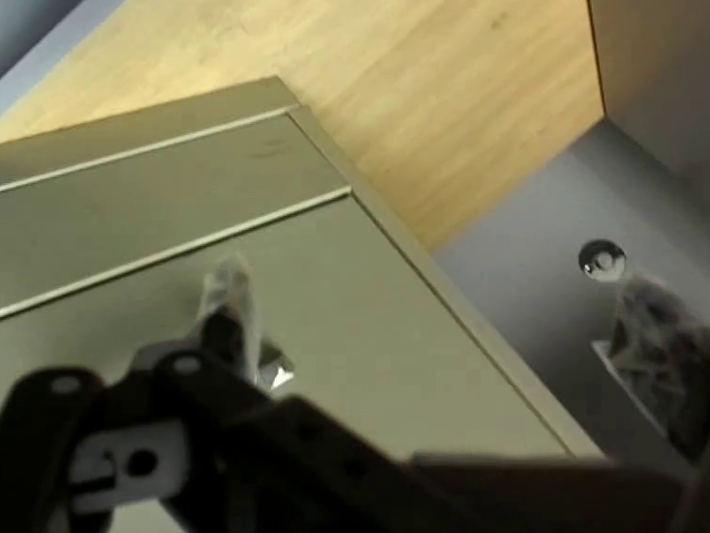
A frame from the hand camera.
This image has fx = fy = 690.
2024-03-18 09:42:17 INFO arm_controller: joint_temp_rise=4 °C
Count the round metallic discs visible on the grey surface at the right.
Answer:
There is one round metallic disc on the grey surface.
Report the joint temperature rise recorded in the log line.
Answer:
The recorded joint temperature rise is 4 °C.
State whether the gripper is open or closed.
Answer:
The gripper is open, with its two fingertips spread well apart.
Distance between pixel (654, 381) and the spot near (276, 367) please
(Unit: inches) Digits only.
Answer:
9.5
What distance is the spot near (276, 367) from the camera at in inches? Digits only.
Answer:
14.4
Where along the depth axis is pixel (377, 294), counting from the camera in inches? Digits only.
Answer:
16.1
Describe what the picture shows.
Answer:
A dark gripper with clear-wrapped fingertips is held in front of a greenish-grey panelled cabinet-like object, with a light wood-grain surface and a grey surface beside it.
